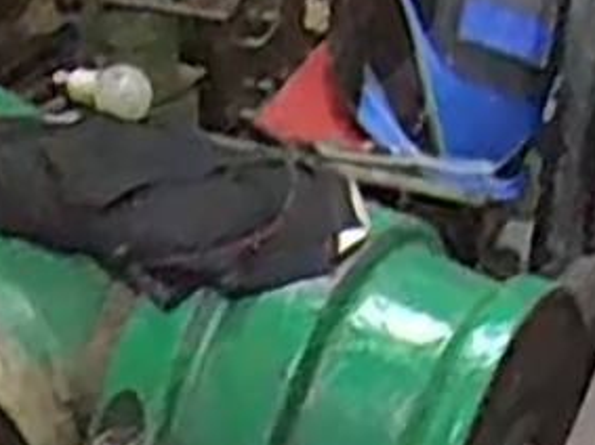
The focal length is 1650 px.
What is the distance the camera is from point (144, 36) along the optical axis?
2.59 meters

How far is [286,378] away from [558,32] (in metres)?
1.39

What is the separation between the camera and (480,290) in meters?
0.68

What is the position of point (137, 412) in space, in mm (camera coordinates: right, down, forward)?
(-63, 75, 646)

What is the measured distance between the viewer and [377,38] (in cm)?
193.3

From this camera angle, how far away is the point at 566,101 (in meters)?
1.94

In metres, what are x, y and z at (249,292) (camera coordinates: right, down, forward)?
(-0.019, 0.029, 0.667)

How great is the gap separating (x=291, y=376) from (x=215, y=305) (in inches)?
1.82

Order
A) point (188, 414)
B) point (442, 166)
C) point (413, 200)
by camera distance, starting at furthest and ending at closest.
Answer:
point (442, 166)
point (413, 200)
point (188, 414)

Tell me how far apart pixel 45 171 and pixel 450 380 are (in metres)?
0.21

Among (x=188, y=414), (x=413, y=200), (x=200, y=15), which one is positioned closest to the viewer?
(x=188, y=414)

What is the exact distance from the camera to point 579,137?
1.94 metres

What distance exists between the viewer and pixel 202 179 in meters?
0.70

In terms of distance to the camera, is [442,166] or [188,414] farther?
[442,166]

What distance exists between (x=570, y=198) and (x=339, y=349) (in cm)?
133.7

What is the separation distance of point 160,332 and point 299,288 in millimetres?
58

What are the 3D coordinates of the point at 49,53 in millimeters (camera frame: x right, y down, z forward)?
(-391, -267, 2632)

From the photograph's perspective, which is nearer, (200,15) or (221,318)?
(221,318)

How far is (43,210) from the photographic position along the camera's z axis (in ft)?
2.33

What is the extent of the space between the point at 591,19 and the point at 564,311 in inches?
48.83

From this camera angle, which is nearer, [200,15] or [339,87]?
[339,87]

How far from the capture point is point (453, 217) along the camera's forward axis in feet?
5.14

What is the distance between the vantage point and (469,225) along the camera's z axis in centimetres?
155.3
